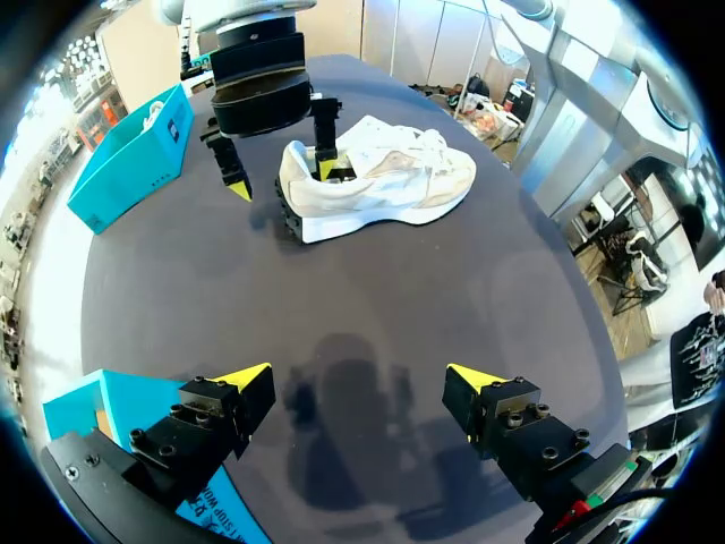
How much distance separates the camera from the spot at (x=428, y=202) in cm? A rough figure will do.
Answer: 30
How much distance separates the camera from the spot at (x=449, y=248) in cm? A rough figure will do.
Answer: 31
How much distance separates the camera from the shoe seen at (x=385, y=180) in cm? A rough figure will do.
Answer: 25
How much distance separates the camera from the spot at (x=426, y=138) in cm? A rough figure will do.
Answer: 26
